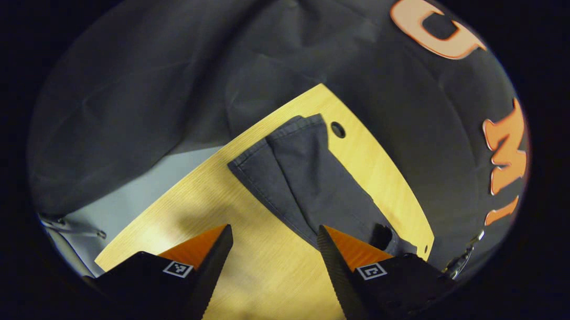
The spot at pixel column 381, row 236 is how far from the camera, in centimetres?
It's roughly 36.1 centimetres from the lens.
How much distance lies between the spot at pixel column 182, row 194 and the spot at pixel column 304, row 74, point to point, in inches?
Just about 24.4 inches.
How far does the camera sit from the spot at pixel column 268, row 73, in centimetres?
About 59.4 centimetres from the camera.
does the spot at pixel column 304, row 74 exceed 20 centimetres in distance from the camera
yep
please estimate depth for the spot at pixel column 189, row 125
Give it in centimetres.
Roughly 71.2 centimetres.
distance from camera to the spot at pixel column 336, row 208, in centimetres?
It's 33.3 centimetres away.
